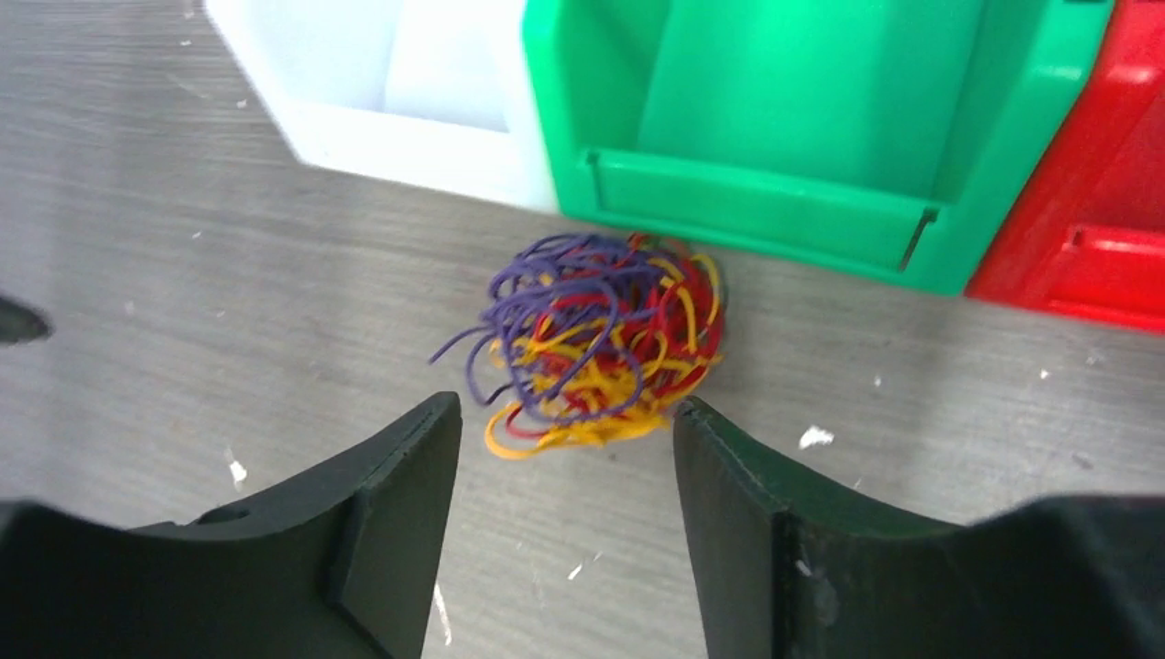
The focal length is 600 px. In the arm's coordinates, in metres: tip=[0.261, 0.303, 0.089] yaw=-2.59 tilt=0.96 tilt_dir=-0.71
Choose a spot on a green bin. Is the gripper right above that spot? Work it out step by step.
Green bin: pixel (815, 131)
Where the gripper would land: (600, 400)
Gap right in the picture ≈ 0.058 m
Gap up in the picture ≈ 0.087 m
Picture right, in the arm's axes = (cos(yaw), sin(yaw)) = (cos(-2.59), sin(-2.59)) = (-0.852, -0.524)
Picture up, in the arm's axes = (-sin(yaw), cos(yaw)) = (0.524, -0.852)
Move = gap right × picture right + gap up × picture up = 0.058 × (-0.852, -0.524) + 0.087 × (0.524, -0.852) = (-0.004, -0.105) m
Target = tip + move = (0.261, 0.303) + (-0.004, -0.105) = (0.257, 0.198) m
Length of the move = √((-0.004)² + (-0.105)²) = 0.105 m
Lined up (within 0.02 m)? 0.105 ≥ 0.02, so no
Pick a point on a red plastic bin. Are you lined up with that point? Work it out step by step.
Red plastic bin: pixel (1073, 261)
Where the gripper would land: (600, 400)
Gap right in the picture ≈ 0.114 m
Gap up in the picture ≈ 0.035 m
Picture right, in the arm's axes = (cos(yaw), sin(yaw)) = (cos(-2.59), sin(-2.59)) = (-0.852, -0.524)
Picture up, in the arm's axes = (-sin(yaw), cos(yaw)) = (0.524, -0.852)
Move = gap right × picture right + gap up × picture up = 0.114 × (-0.852, -0.524) + 0.035 × (0.524, -0.852) = (-0.079, -0.090) m
Target = tip + move = (0.261, 0.303) + (-0.079, -0.090) = (0.182, 0.213) m
Length of the move = √((-0.079)² + (-0.090)²) = 0.120 m
Lined up (within 0.02 m)? 0.120 ≥ 0.02, so no
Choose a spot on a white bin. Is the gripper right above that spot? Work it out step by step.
White bin: pixel (390, 78)
Where the gripper would land: (600, 400)
Gap right in the picture ≈ -0.113 m
Gap up in the picture ≈ 0.134 m
Picture right, in the arm's axes = (cos(yaw), sin(yaw)) = (cos(-2.59), sin(-2.59)) = (-0.852, -0.524)
Picture up, in the arm's axes = (-sin(yaw), cos(yaw)) = (0.524, -0.852)
Move = gap right × picture right + gap up × picture up = -0.113 × (-0.852, -0.524) + 0.134 × (0.524, -0.852) = (0.166, -0.055) m
Target = tip + move = (0.261, 0.303) + (0.166, -0.055) = (0.427, 0.248) m
Length of the move = √(0.166² + (-0.055)²) = 0.175 m
Lined up (within 0.02 m)? 0.175 ≥ 0.02, so no
